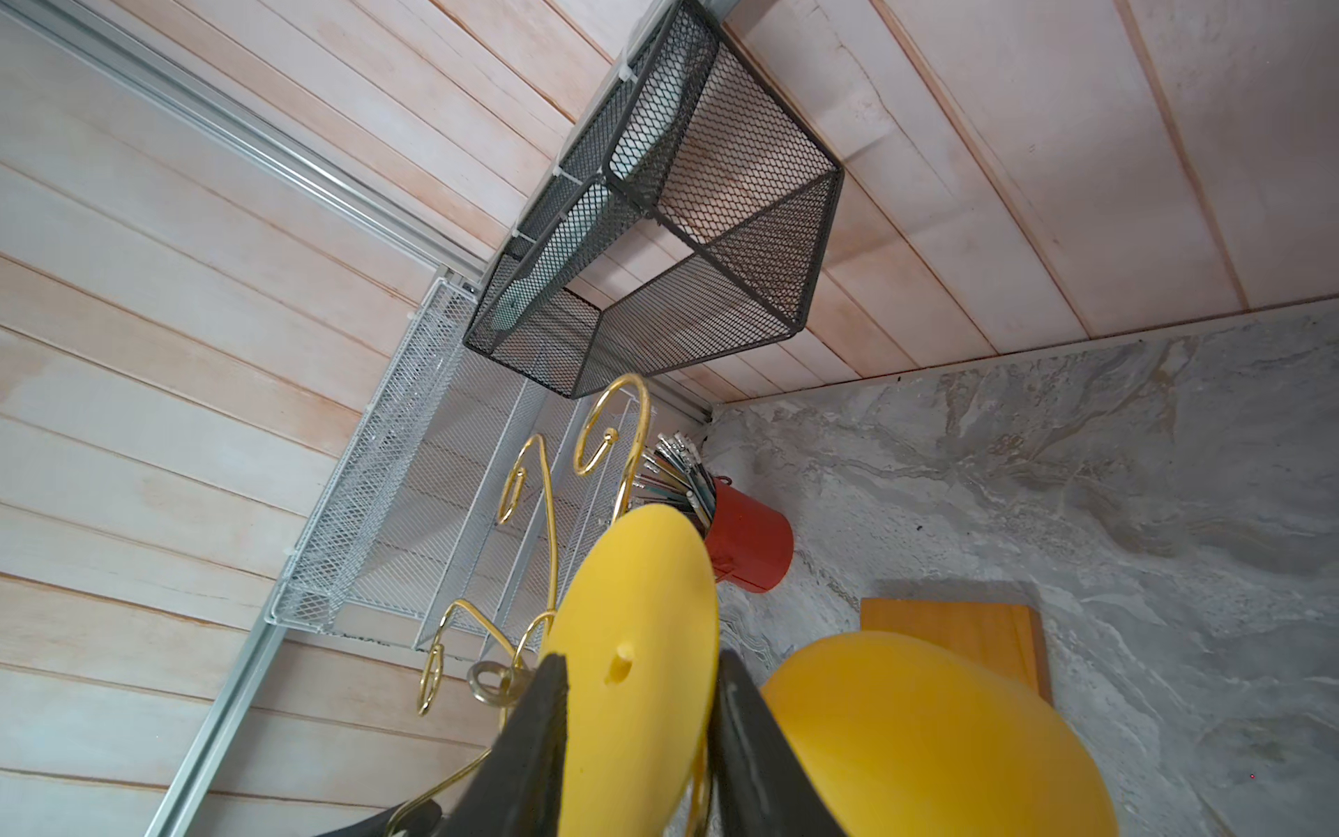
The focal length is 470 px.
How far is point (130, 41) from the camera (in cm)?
45.8
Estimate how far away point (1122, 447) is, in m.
0.32
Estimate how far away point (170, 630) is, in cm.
46.9
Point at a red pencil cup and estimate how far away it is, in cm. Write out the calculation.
Position in the image: (750, 538)
Edge pixels: (742, 588), (756, 500)
Size in the image = √((756 − 742)² + (588 − 500)²) = 89 px
Actual size ≈ 9.1 cm
Depth = focal length × actual size / size in the image = 470 × 9.1 / 89 = 48.1 cm
